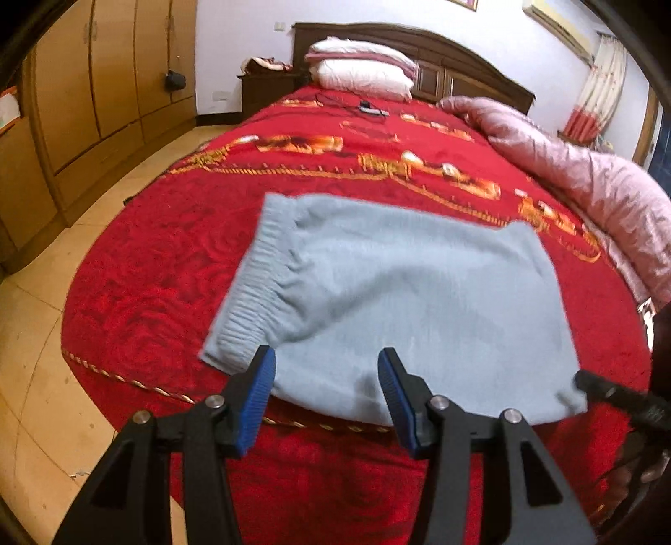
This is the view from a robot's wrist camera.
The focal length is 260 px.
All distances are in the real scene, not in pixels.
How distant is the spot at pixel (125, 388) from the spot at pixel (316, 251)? 170 mm
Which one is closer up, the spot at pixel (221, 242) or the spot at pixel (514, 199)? the spot at pixel (221, 242)
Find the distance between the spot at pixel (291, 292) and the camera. 156 mm
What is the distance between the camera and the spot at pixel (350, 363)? 139 mm
